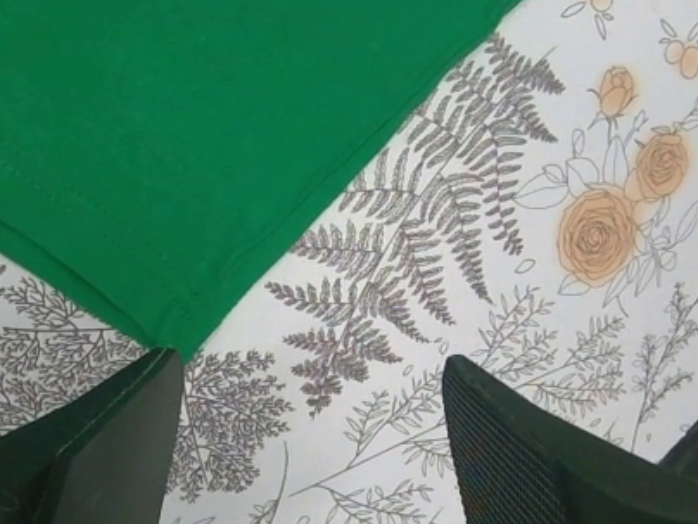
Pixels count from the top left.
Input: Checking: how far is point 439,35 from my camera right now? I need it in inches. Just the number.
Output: 9
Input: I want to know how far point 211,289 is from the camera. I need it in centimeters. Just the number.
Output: 22
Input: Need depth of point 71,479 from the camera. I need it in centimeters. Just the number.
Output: 8
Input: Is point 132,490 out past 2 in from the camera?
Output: Yep
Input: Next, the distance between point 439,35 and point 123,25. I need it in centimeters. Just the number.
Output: 11
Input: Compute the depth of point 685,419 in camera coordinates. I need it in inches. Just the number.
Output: 13
